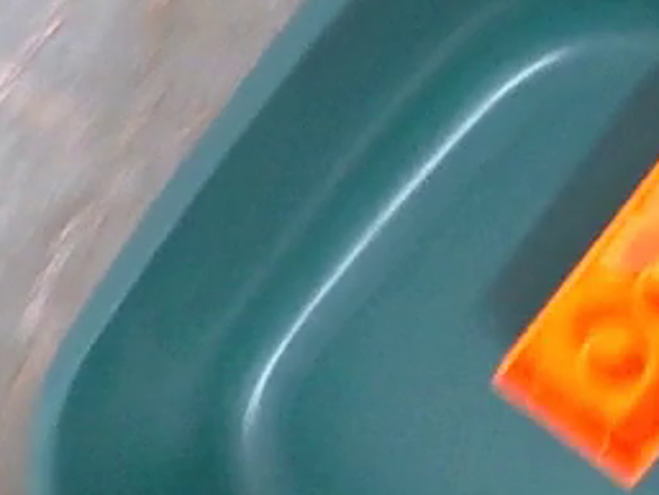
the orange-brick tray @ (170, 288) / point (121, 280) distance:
1.1cm
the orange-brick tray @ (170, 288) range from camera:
17.6cm
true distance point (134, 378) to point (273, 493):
5.6cm
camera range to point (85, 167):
24.7cm
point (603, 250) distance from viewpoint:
18.7cm
